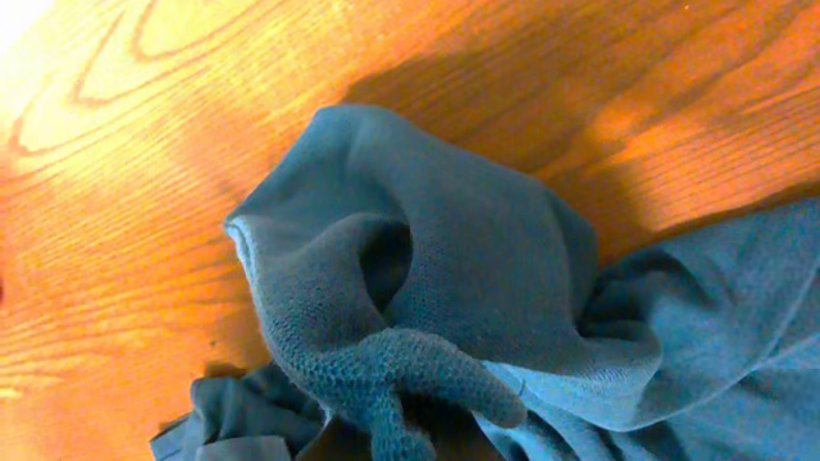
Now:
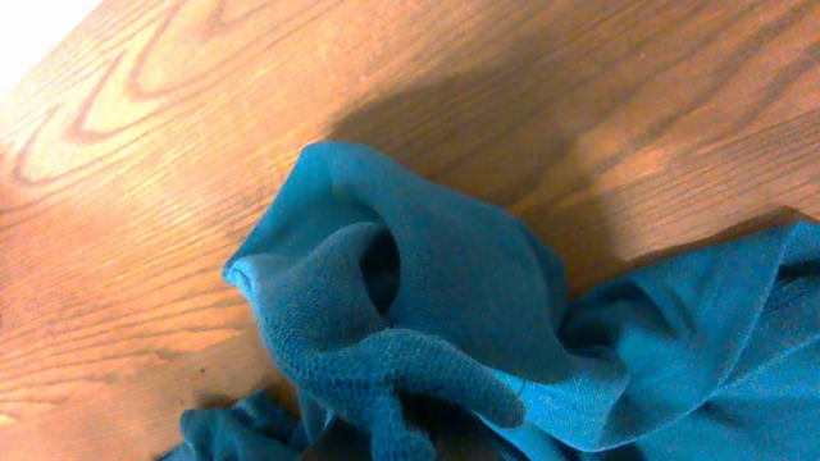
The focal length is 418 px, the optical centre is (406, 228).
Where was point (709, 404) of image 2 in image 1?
[748, 377]
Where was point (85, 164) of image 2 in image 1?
[86, 132]
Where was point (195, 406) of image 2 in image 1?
[206, 375]
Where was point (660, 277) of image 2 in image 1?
[698, 246]
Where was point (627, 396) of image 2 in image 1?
[661, 371]
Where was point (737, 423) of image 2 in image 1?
[778, 395]
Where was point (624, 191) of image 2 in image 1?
[662, 154]
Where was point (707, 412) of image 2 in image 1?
[745, 386]
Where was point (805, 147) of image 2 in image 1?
out of view
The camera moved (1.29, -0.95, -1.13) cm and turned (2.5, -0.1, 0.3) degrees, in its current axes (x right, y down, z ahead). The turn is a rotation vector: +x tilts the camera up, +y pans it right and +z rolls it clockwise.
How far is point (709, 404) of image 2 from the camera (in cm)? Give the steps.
Match in image 1: (748, 377)
Lens distortion: small
Without the rotation = (748, 377) rotated by (-2.5, 0.1, -0.3) degrees = (756, 396)
Shift in x = 756 - 709 = 47 px
Pixels from centre = 756 - 406 = 350 px
Depth = (focal length * move right - pixels from centre * move ahead) / shift = (418 * 1.29 - 350 * (-1.13)) / 47 = (539.22 - (-395.5)) / 47 = 934.72 / 47 = 19.9 cm
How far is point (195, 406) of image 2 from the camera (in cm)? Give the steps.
Match in image 1: (206, 375)
Lens distortion: small
Without the rotation = (206, 375) rotated by (-2.5, 0.1, -0.3) degrees = (204, 397)
Shift in x = 204 - 195 = 9 px, too small to triangulate
Depth by eye ≈ 34.5 cm
